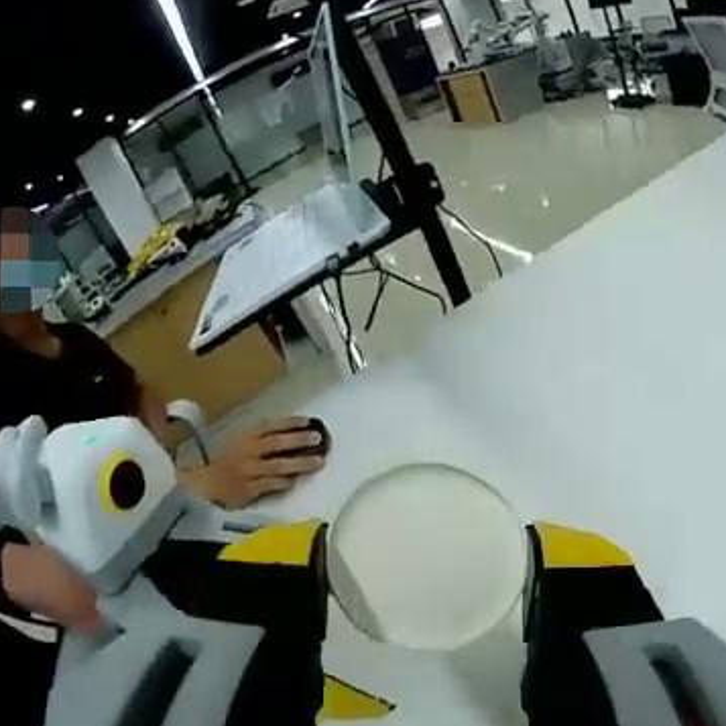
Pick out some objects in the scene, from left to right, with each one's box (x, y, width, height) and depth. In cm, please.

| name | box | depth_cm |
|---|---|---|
| wooden cabinet | [108, 260, 177, 161] | 174.9 |
| wooden cabinet | [439, 71, 63, 53] | 436.0 |
| white office chair | [639, 14, 36, 25] | 335.3 |

